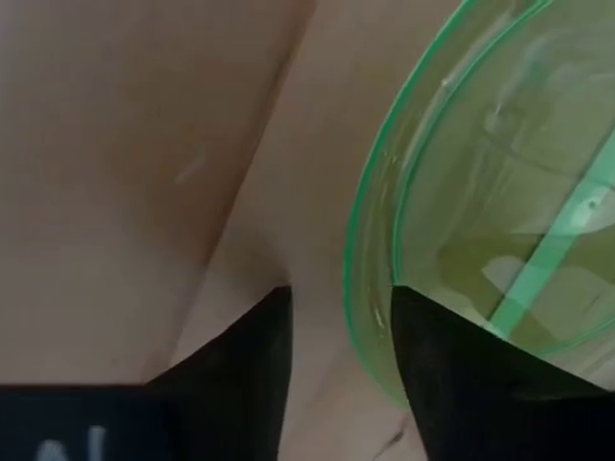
Estimate the distance between the camera and the spot at (511, 192).
about 104mm
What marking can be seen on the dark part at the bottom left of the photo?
There are blurry, pale letter-like marks on it.
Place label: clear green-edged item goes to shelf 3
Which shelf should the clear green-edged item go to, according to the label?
It should go to shelf 3.
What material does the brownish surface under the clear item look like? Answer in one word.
Wood
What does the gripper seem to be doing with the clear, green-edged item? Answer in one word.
Grasping
Find the distance between the surface at (456, 147) and the camera.
about 94mm
